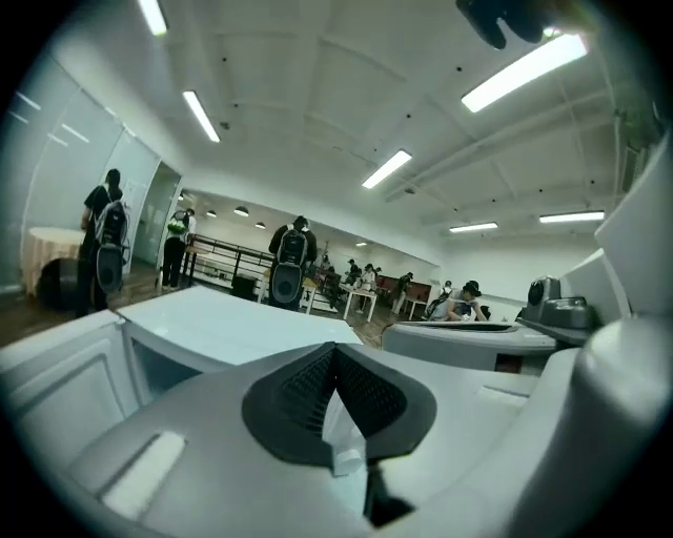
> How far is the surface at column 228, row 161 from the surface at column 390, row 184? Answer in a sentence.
It comes to 4.17 m.
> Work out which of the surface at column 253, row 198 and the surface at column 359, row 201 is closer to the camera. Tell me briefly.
The surface at column 253, row 198, I think.
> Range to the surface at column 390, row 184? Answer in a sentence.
The surface at column 390, row 184 sits about 3.65 m away.
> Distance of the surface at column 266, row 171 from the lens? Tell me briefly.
Somewhere near 3.43 m.
